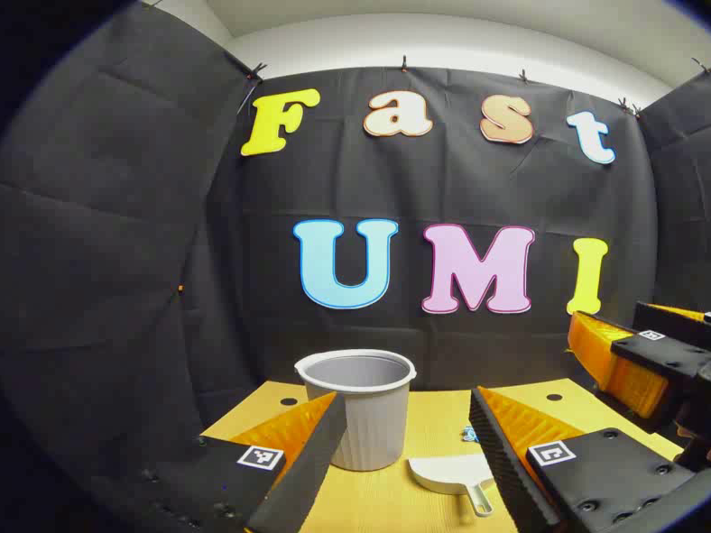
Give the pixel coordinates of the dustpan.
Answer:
(448, 473)

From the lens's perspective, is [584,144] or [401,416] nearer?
[401,416]

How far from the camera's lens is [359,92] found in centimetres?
96.8

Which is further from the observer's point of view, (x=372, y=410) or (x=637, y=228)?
(x=637, y=228)

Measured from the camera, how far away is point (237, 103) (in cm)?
90.2

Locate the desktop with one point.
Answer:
(374, 519)

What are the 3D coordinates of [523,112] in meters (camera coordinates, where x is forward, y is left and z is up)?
(0.878, -0.657, 0.738)

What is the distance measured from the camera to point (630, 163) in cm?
77.9

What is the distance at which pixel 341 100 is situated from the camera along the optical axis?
0.968 meters

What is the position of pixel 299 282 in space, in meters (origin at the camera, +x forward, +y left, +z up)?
(0.912, 0.182, -0.058)

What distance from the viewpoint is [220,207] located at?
3.044 ft

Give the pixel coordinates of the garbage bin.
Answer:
(364,407)

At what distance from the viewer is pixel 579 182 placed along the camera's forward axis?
0.812 meters

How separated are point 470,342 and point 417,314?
0.657 ft

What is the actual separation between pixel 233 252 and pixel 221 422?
0.614 meters

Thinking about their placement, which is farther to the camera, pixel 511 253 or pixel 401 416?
pixel 511 253

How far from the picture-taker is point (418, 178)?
897 millimetres

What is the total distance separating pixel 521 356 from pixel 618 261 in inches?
23.07

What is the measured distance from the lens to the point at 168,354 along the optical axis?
68.6 cm

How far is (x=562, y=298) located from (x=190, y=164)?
51.76 inches
